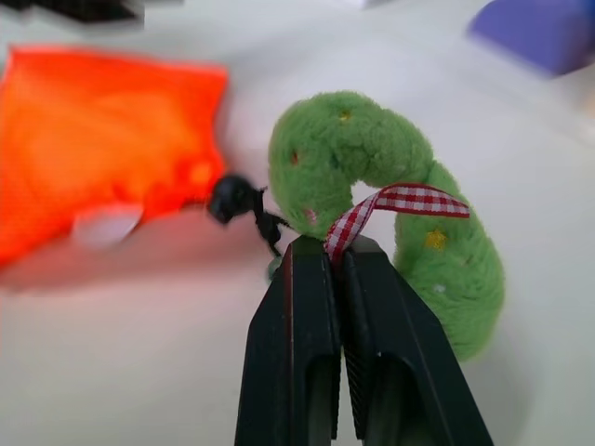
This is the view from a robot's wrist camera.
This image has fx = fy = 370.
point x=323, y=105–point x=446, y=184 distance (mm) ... 40
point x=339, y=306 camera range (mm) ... 77
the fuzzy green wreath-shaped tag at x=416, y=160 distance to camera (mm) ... 96
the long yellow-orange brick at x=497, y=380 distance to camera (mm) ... Can't see any long yellow-orange brick.
